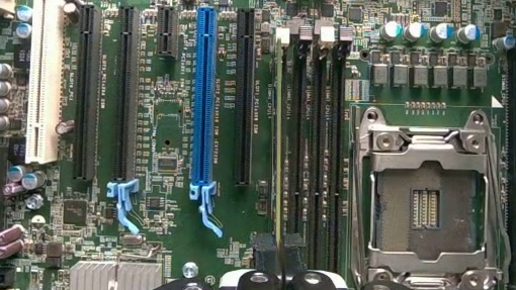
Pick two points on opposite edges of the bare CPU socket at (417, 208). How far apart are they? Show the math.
True size ~ 6.7 cm
Opposite edges: (370, 210), (497, 206)
Size in the image = sqrt((497 - 370)**2 + (210 - 206)**2) = 127 px
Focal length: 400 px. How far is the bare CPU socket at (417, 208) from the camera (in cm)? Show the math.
Depth = focal length * true size / size in the image = 400 * 6.7 / 127 = 21.1 cm
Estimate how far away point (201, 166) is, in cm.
20.4
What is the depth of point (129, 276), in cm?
20.2
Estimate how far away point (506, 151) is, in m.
0.211
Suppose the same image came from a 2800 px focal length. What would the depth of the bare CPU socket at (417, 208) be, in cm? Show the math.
Depth = focal length * true size / size in the image = 2800 * 6.7 / 127 = 147.7 cm
